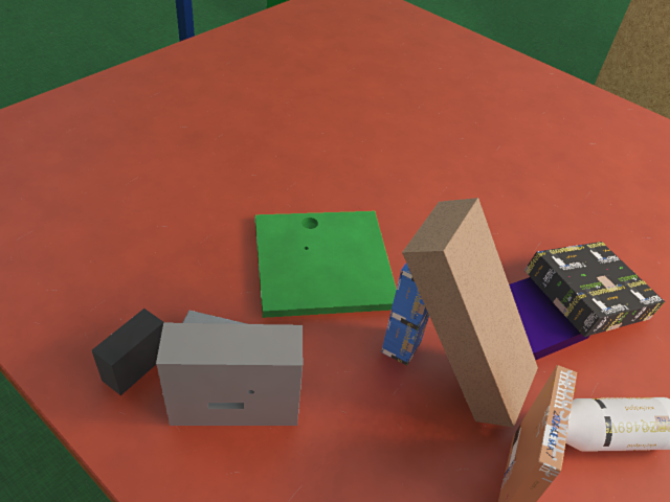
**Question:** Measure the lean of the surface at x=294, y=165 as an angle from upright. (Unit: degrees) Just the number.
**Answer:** 90

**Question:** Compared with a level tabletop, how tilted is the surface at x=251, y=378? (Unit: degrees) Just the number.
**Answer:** 90

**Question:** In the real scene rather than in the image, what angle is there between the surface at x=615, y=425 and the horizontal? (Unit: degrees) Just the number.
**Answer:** 30

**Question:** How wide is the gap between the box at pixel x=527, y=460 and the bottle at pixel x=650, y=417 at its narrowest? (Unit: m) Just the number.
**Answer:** 0.004

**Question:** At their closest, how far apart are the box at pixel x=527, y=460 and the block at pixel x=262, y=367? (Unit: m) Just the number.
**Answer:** 0.226

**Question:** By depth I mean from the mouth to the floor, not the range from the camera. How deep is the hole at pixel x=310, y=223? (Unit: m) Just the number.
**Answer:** 0.009

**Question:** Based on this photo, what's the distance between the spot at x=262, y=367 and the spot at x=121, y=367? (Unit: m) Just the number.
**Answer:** 0.174

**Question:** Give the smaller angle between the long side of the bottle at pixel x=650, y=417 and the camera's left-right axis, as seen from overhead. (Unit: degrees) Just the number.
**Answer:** 4

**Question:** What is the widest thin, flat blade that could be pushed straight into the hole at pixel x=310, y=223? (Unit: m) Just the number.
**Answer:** 0.024

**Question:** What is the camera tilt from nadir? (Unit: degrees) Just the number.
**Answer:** 44

